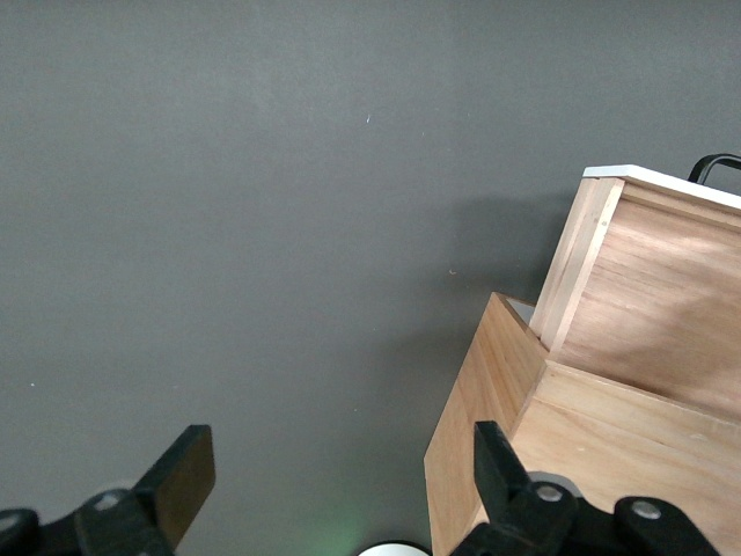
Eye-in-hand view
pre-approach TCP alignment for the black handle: 0.286 meters to the right; 0.143 meters up
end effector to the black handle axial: 0.218 meters
